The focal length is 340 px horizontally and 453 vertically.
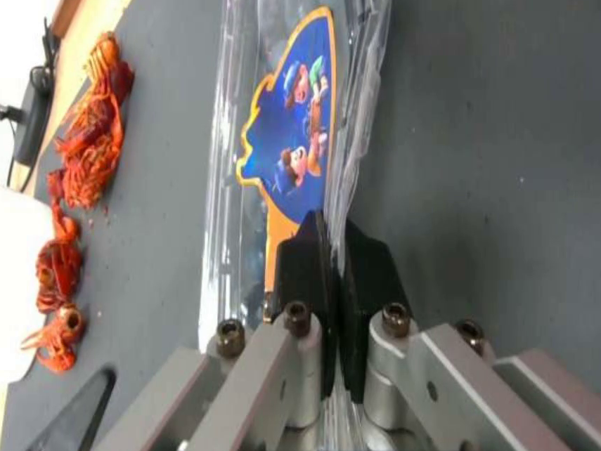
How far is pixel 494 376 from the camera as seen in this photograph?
67mm

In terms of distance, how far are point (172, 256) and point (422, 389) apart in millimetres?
220

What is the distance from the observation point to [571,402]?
6.4cm

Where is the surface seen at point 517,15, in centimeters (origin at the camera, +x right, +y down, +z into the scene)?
(7.9, -5.8, 12.4)

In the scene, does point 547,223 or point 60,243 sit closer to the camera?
point 547,223

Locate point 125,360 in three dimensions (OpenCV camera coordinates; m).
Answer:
(-0.146, 0.084, 0.283)

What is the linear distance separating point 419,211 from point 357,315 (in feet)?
0.197

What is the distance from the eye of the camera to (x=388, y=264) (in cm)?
10.7

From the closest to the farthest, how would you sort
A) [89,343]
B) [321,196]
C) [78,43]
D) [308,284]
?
[308,284] < [321,196] < [89,343] < [78,43]

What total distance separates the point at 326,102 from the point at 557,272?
0.089 metres

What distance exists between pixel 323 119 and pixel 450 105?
0.165ft

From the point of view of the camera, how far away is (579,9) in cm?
11.1

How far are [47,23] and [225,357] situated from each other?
80.7cm

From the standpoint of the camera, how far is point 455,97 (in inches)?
5.28

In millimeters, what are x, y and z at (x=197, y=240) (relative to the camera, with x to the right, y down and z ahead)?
(-73, 8, 240)

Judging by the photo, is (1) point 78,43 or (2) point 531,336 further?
(1) point 78,43

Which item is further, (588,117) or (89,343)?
(89,343)

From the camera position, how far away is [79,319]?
13.28 inches

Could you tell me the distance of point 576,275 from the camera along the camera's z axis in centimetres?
10.2

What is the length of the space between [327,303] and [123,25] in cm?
45.9

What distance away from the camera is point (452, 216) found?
129 mm

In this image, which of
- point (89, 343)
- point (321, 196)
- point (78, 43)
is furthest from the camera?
point (78, 43)

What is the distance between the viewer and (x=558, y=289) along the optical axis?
104 millimetres
